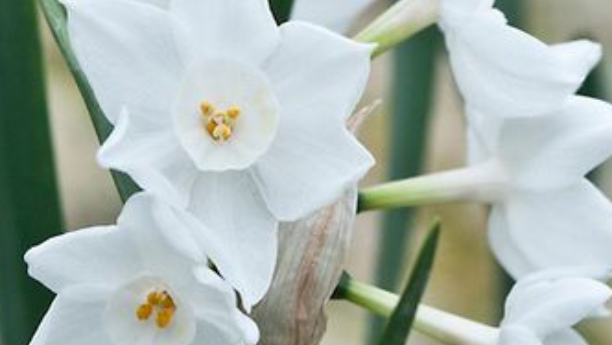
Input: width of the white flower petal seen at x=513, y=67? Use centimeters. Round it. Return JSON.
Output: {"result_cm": 1}
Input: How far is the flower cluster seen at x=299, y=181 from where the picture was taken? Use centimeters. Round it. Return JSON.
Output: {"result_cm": 31}
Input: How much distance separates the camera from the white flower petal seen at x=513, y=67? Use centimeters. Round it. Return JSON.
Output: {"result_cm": 32}
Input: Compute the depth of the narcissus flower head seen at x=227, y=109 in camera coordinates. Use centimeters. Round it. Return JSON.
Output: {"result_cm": 31}
